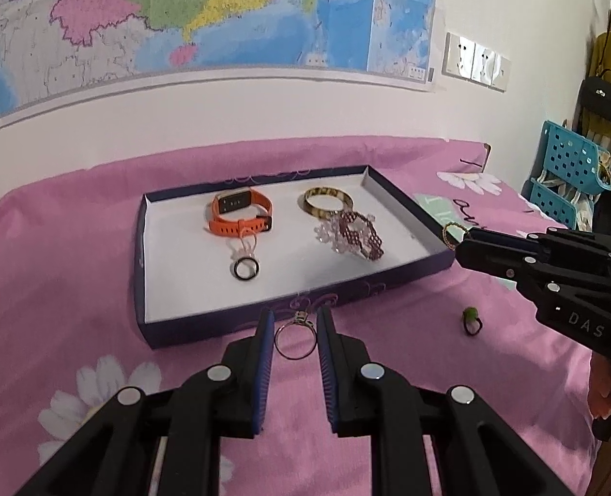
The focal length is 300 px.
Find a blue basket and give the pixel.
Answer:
(567, 170)

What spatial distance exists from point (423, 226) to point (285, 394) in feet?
0.784

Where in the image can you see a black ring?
[246, 270]

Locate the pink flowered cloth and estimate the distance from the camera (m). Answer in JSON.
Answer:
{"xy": [49, 315], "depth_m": 0.188}

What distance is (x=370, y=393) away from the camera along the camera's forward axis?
0.074 m

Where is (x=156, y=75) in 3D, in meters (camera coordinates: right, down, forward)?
(-0.188, -0.220, 0.299)

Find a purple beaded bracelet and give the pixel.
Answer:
(357, 237)

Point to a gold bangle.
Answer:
(328, 201)

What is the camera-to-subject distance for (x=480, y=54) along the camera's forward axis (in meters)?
0.449

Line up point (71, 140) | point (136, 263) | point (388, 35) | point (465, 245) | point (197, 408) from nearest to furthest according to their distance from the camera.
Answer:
point (197, 408), point (465, 245), point (136, 263), point (71, 140), point (388, 35)

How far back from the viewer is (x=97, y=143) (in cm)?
31.5

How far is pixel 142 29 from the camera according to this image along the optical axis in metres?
0.252

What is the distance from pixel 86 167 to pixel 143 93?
13.2 centimetres

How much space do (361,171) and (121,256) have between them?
0.321 m

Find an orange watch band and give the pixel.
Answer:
[241, 218]

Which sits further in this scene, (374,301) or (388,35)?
(388,35)

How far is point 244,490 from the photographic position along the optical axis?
0.125 metres

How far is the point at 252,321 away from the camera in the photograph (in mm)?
212

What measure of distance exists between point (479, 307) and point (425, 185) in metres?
0.238

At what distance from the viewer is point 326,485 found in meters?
0.132

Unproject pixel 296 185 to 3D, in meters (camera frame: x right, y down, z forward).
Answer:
(-0.011, -0.078, 0.369)

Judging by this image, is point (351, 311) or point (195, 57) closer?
point (351, 311)

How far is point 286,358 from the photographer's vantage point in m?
0.202
